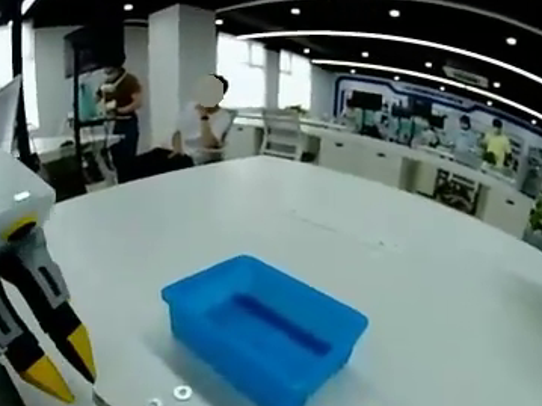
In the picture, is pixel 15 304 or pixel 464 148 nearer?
pixel 15 304

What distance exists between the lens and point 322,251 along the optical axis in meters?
0.520

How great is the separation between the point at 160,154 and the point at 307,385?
2.262 metres

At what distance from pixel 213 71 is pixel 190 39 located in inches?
22.08

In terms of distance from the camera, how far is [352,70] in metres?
6.258

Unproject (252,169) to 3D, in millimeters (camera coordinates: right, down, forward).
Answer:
(-58, -112, 1074)

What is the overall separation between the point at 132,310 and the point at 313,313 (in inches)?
8.03

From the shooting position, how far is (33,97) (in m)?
3.269

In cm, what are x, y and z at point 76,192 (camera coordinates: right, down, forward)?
(-159.0, -16.8, 231.7)

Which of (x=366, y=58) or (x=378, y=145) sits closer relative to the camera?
(x=378, y=145)

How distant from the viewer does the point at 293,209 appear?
714 millimetres

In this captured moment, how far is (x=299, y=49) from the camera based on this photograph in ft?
19.428

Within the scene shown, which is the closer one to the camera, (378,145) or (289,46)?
(378,145)

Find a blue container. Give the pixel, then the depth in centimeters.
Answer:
(261, 328), 31.7 centimeters

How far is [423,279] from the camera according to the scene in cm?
47.1

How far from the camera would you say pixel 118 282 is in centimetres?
37.2

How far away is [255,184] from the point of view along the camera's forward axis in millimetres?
880

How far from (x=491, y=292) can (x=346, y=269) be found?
0.294 m
